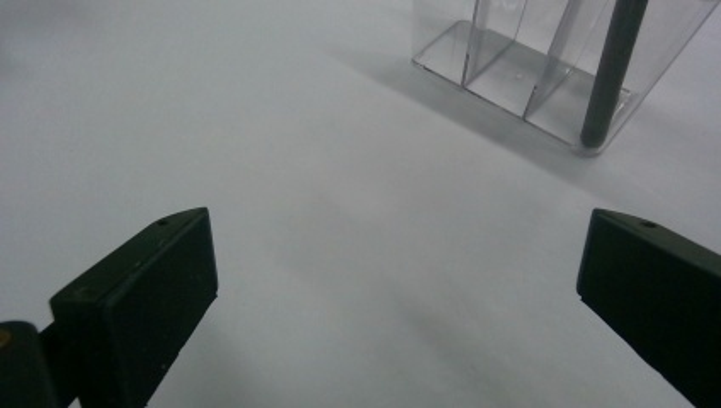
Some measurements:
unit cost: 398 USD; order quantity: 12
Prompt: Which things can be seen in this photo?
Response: A clear divided container, a dark rod inside it, a white surface and two black gripper fingers are in view.

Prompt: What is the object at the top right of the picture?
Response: It is a clear plastic container with dividers inside.

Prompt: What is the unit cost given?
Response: 398 USD

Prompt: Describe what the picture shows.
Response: An open pair of black gripper fingers reaches over a plain white surface, with a clear compartmented holder containing a dark rod standing beyond them.

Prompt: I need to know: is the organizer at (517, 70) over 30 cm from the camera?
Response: No

